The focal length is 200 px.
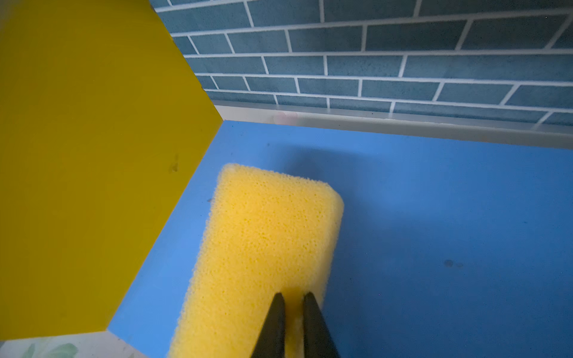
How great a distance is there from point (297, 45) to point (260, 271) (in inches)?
14.44

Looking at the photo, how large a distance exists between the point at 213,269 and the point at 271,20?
1.212ft

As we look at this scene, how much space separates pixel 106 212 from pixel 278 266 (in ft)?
0.423

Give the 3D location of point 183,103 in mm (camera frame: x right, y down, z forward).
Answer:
(-97, -70, 181)

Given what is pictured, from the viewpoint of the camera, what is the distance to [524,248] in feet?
0.393

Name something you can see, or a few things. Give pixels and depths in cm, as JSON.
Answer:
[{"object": "yellow sponge", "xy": [263, 242], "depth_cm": 10.5}]

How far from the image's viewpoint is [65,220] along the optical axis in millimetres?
120

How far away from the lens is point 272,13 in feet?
1.049

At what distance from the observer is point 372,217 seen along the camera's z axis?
14.6 centimetres

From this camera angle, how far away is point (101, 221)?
13.6 cm

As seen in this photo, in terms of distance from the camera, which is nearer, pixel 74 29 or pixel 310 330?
pixel 310 330

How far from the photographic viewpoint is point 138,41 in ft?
0.459

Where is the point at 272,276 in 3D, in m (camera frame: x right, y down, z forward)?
(-0.009, 0.041, 0.098)

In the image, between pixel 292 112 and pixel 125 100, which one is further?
pixel 292 112

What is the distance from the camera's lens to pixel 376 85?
14.16 inches

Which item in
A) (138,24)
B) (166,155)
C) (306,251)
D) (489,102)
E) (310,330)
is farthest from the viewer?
(489,102)

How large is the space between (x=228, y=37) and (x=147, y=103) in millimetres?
305

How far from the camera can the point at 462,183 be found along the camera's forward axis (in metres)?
0.144
